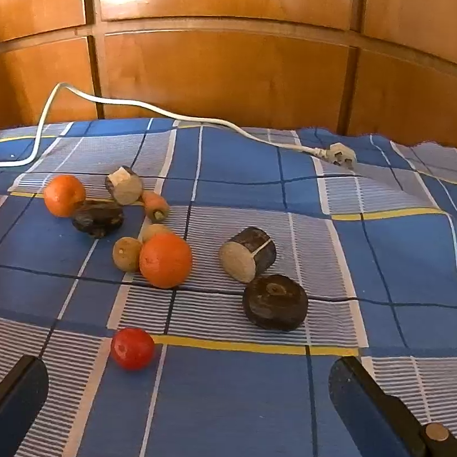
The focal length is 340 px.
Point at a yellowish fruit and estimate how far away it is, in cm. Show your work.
Position in the image: (127, 253)
Edges: (124, 272), (128, 237)
Span in the image = √((128 − 124)² + (272 − 237)²) = 35 px
True span ≈ 2.7 cm
Distance from the camera = focal length × true span / span in the image = 340 × 2.7 / 35 = 26.2 cm
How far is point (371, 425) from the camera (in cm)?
7.3
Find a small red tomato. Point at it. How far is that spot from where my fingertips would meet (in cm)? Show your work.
Where the fingertips would meet: at (190, 350), depth ≈ 12.9 cm
Small red tomato: at (133, 348), depth ≈ 18.9 cm
Forward = object depth − fingertip depth = 18.9 − 12.9 = 6.0 cm
Right of the fingertips ≈ -3.2 cm
Down from the fingertips ≈ 1.6 cm
Total distance = √(forward² + right² + down²) = √(6.0² + (-3.2)² + 1.6²) = 7.0 cm
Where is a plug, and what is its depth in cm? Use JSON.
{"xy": [341, 156], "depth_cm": 37.4}
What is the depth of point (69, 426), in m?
0.166
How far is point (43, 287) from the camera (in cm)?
25.0
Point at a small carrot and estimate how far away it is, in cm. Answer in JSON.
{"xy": [157, 203], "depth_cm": 30.3}
